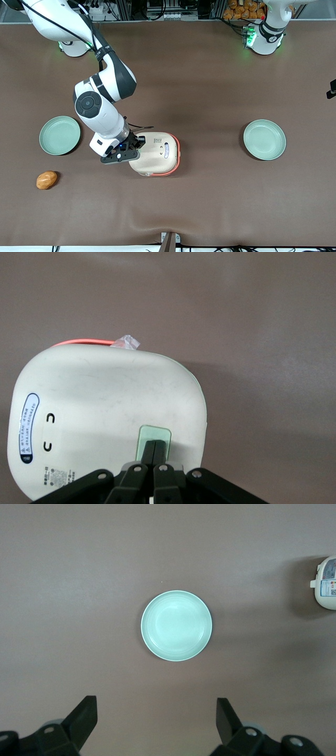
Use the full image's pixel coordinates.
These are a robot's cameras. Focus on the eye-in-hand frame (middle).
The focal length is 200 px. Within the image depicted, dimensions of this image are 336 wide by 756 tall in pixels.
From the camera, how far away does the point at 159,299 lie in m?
0.344

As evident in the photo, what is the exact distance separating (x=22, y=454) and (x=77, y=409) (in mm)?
69

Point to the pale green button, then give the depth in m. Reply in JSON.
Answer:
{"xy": [154, 432], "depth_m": 0.159}

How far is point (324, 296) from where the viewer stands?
0.305 m

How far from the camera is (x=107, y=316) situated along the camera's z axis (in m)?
0.358

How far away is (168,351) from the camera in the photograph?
34.3 centimetres

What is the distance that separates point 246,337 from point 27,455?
12.53 inches

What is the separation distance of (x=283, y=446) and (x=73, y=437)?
0.304m

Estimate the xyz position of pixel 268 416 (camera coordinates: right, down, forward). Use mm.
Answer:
(156, 60, 319)

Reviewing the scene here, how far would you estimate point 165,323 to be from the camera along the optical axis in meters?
0.343

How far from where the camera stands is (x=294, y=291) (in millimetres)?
311

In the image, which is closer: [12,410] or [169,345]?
[12,410]

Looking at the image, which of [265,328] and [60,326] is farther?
[60,326]

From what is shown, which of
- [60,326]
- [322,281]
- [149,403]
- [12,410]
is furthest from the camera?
[60,326]

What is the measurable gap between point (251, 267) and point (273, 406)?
0.734ft

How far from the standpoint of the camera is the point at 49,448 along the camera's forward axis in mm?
173

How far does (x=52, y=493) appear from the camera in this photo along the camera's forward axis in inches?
3.54

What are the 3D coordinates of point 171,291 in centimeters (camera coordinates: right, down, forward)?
(0.3, -14.6, 34.0)
